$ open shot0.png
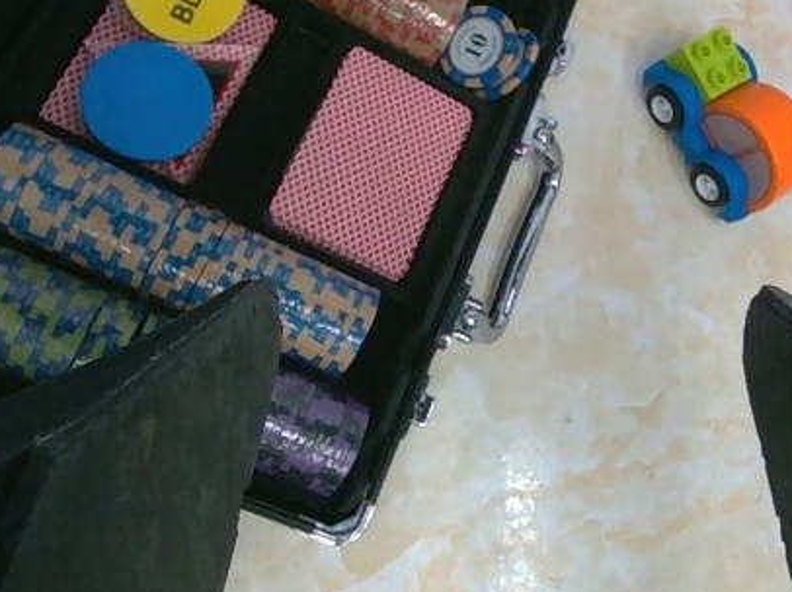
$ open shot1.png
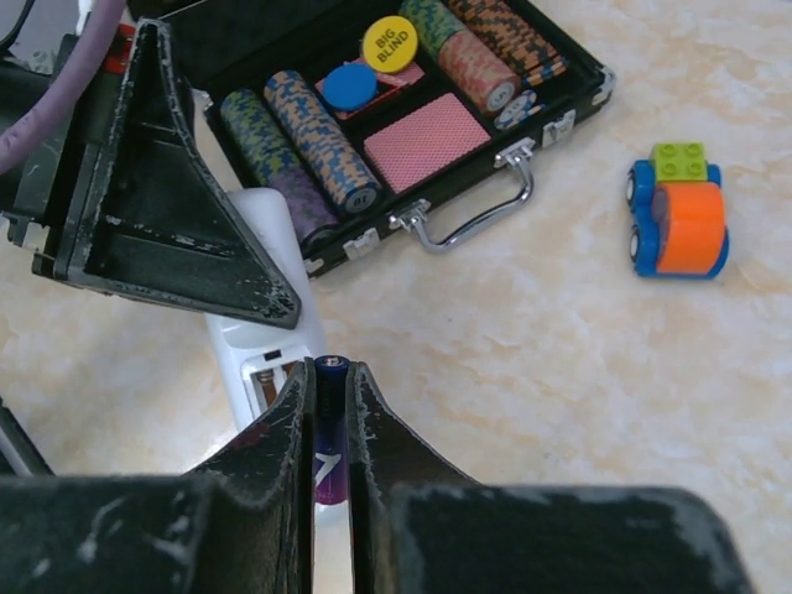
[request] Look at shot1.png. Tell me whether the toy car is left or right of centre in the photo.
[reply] Right.
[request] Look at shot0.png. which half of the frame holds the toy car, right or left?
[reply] Right.
